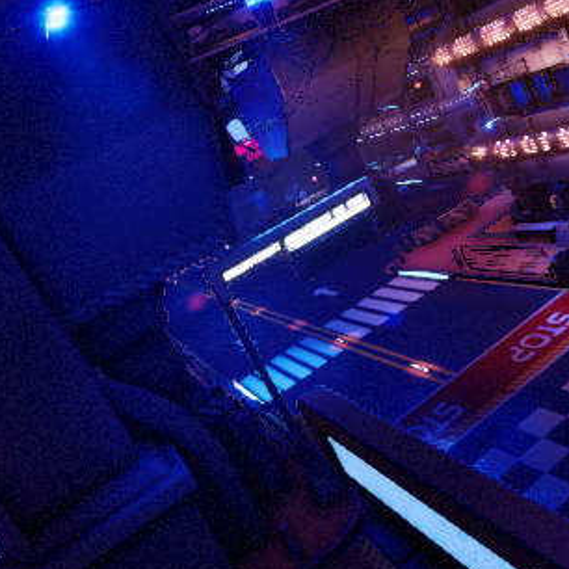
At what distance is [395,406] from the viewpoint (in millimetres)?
19673

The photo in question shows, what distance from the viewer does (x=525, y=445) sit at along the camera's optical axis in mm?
15000

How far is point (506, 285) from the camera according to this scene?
23789mm

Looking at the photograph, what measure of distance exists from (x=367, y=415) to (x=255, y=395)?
21.4 metres

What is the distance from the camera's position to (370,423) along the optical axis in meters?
4.82

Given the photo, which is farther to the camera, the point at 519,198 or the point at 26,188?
the point at 519,198

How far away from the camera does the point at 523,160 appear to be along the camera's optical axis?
2551 centimetres

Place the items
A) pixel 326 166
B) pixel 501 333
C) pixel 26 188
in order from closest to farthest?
pixel 26 188
pixel 501 333
pixel 326 166

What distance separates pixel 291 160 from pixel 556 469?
60.1 meters

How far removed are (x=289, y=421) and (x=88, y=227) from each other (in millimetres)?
7161

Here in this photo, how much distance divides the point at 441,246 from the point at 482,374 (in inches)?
539

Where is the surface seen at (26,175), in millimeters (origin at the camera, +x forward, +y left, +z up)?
(11972, 5041, 2184)

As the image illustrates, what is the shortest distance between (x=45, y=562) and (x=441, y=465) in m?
11.2

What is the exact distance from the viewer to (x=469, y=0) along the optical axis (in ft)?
77.3

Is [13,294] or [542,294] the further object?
[542,294]

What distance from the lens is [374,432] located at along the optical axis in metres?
4.67

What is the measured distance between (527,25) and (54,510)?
21001 millimetres

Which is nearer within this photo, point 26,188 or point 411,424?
point 26,188

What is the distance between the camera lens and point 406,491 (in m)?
4.48

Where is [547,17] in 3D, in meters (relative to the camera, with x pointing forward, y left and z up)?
(19.60, -9.16, 9.27)

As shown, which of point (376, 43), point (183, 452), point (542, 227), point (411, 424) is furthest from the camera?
point (376, 43)

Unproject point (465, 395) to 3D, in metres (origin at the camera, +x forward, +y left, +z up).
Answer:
(18.25, -5.65, -3.37)

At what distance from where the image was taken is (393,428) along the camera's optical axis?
181 inches
